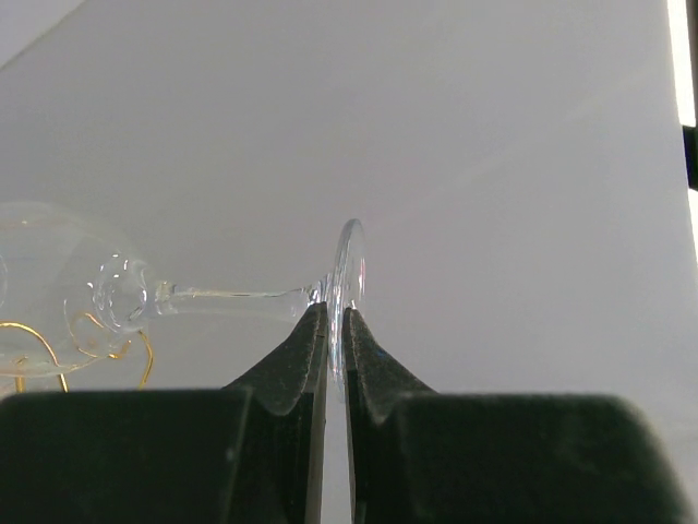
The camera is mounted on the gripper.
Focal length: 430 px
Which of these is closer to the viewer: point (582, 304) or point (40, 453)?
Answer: point (40, 453)
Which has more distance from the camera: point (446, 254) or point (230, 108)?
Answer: point (446, 254)
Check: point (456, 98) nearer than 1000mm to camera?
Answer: yep
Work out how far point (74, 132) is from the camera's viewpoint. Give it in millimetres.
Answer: 466
